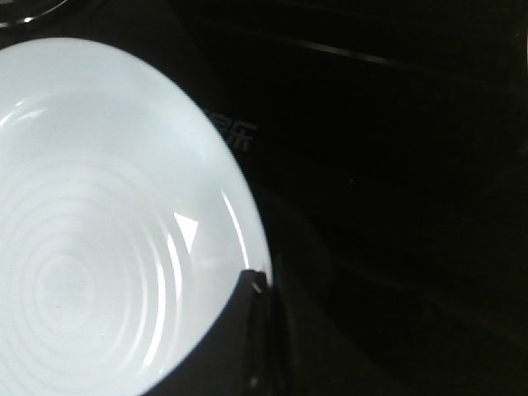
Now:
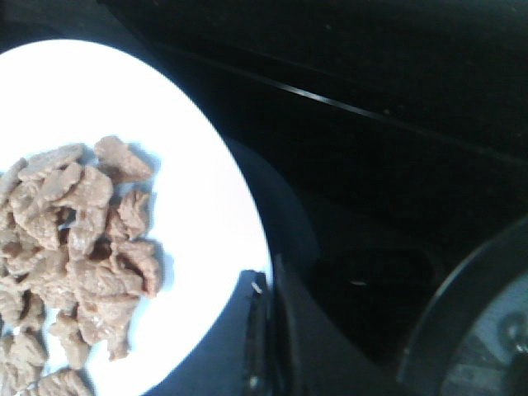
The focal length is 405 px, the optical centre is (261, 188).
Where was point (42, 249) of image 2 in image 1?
out of view
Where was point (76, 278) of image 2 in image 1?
out of view
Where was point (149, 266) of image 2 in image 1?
out of view
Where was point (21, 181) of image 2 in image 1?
out of view
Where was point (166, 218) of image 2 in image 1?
out of view
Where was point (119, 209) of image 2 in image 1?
out of view
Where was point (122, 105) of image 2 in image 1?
out of view
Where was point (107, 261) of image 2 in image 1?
out of view
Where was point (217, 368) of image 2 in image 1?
on the gripper
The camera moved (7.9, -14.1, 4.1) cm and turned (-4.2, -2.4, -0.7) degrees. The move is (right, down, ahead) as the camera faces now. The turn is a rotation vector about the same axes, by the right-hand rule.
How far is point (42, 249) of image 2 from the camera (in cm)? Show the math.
In image 1: out of view, so can't triangulate
Estimated depth ≈ 15.0 cm
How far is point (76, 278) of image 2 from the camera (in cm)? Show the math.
In image 1: out of view, so can't triangulate
Estimated depth ≈ 14.2 cm
